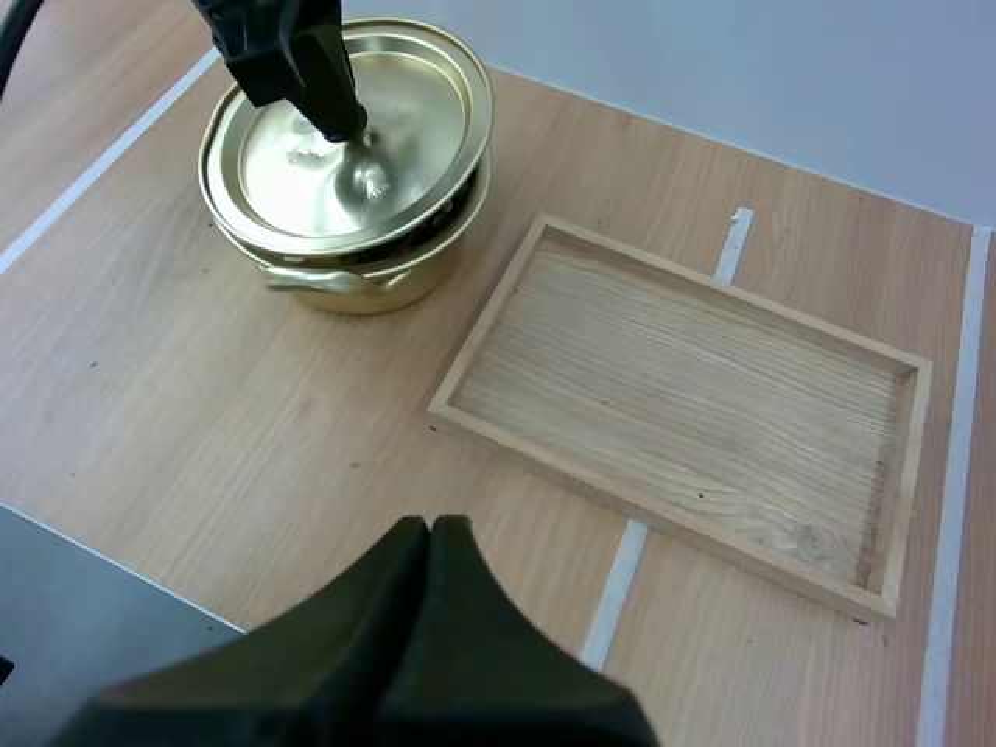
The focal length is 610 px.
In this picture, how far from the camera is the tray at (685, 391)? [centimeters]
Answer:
The depth is 36.4 cm.
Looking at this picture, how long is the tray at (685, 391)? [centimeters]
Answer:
Somewhere around 26.0 cm.
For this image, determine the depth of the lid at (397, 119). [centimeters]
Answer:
Maybe 34.6 cm.
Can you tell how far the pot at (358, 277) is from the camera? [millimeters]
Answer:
About 314 mm from the camera.
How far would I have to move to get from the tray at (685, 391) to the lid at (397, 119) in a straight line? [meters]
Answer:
Around 0.233 m, point to point.
